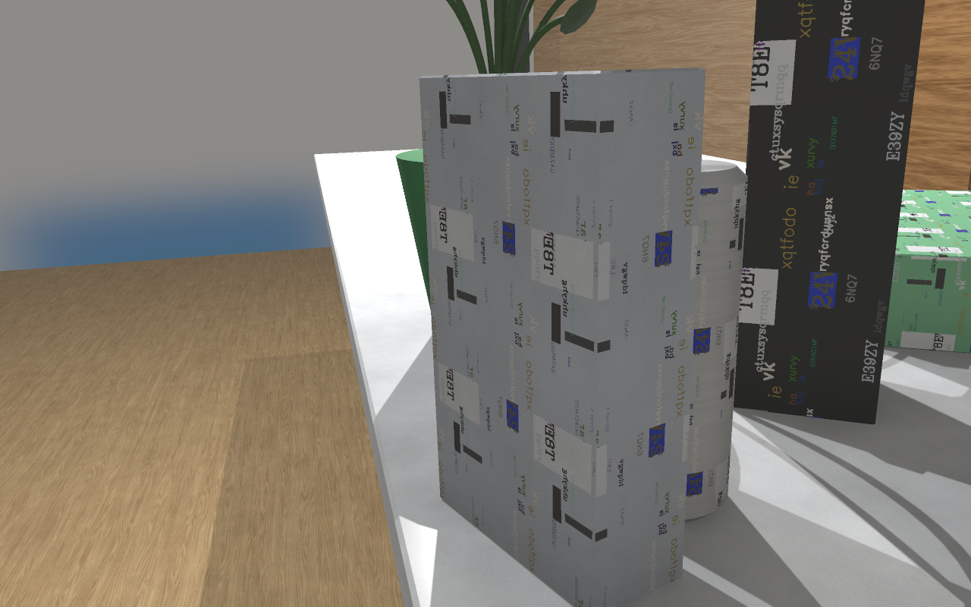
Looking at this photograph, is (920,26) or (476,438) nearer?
(476,438)

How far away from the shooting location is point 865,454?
353 millimetres

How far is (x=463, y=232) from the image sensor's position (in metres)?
0.27

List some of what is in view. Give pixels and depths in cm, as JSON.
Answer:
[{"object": "box", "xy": [566, 316], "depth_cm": 23.4}]

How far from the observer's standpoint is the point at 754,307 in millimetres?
387

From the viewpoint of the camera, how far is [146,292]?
156.02 inches

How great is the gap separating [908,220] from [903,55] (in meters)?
0.27

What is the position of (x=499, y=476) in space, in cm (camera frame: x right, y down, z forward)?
(0.5, 6.2, 28.3)

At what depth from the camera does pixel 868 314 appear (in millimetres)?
369

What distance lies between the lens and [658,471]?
0.25 meters

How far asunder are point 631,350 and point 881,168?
7.56 inches

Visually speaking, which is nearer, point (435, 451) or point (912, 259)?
point (435, 451)

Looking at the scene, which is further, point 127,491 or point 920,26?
point 127,491

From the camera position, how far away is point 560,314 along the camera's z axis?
0.24 m

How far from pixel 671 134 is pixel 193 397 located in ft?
8.63

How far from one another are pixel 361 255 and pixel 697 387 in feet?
1.77

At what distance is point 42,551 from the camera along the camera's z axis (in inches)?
69.94

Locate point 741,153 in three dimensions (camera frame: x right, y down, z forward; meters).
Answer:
(1.233, -0.722, 3.810)
